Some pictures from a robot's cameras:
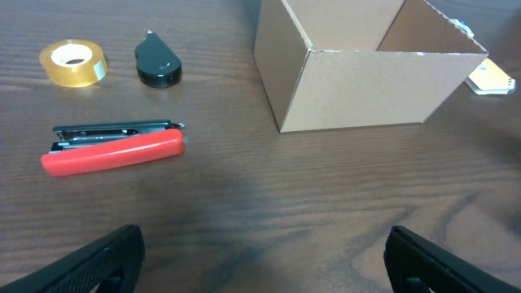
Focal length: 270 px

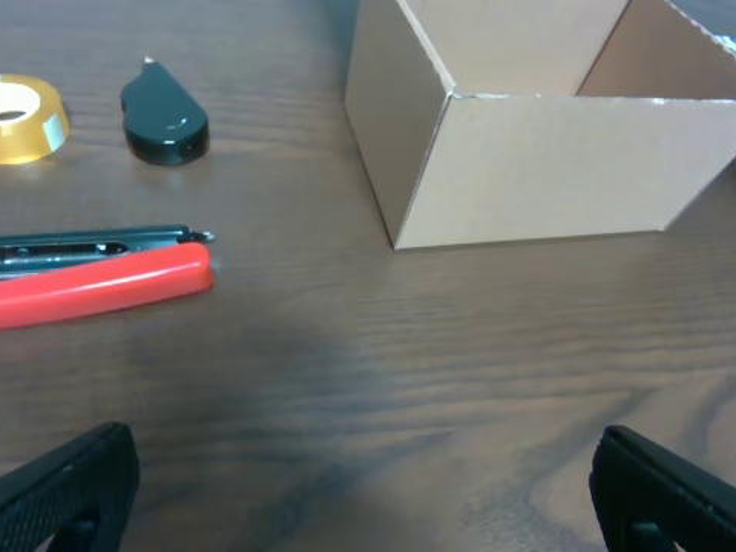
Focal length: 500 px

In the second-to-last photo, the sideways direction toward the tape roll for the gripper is left.
